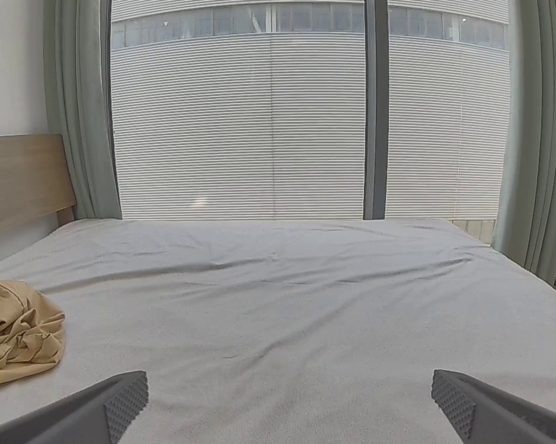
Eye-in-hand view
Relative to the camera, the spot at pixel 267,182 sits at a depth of 1.59 meters.
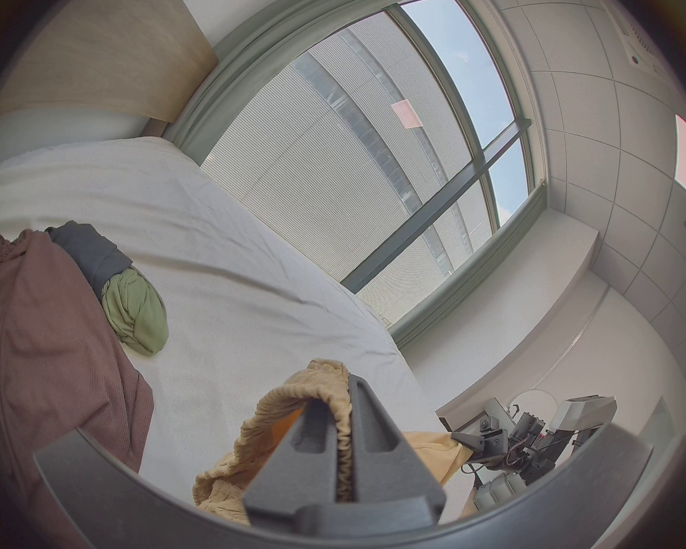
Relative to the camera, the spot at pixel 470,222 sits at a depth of 1.65 meters.
